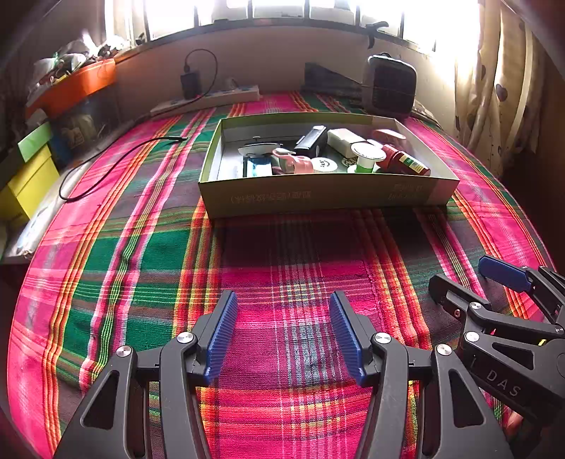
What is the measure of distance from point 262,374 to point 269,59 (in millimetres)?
609

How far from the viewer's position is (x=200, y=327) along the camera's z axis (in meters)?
0.083

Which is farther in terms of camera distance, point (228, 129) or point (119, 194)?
point (228, 129)

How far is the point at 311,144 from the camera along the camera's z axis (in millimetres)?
194

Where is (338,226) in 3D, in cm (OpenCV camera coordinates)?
(4.4, -1.0, 16.4)

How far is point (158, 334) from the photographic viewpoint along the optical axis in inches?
4.33

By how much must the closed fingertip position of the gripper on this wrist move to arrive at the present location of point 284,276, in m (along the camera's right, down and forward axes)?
(0.002, -0.011, 0.007)

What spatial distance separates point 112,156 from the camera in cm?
27.9

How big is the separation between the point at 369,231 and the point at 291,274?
0.073 m

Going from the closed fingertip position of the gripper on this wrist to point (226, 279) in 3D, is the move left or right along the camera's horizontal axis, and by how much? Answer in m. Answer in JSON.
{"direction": "left", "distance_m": 0.036}

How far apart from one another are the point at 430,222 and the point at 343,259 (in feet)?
0.343

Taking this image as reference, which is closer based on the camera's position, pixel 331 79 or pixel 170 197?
pixel 170 197

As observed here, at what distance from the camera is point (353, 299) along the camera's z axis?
126mm

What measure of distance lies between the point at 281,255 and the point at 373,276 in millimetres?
65

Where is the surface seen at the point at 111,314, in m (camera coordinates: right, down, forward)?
(-0.123, 0.054, 0.114)

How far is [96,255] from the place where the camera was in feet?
0.482

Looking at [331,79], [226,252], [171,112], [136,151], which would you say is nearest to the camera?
[226,252]

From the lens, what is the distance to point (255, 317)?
120mm

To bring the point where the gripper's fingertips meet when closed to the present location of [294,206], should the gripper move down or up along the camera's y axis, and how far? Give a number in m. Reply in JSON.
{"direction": "up", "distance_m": 0.061}

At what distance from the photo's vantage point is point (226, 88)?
0.399m

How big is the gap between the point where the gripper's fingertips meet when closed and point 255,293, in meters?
0.016

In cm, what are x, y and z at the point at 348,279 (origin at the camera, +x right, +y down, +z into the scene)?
(4.3, 2.5, 13.6)

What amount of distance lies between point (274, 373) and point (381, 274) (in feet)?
0.308

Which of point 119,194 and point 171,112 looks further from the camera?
point 171,112

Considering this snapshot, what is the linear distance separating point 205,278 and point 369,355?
0.110 meters

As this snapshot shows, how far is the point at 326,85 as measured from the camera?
0.446 meters

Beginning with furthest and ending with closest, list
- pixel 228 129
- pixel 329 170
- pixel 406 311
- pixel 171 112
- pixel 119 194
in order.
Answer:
1. pixel 171 112
2. pixel 228 129
3. pixel 119 194
4. pixel 329 170
5. pixel 406 311
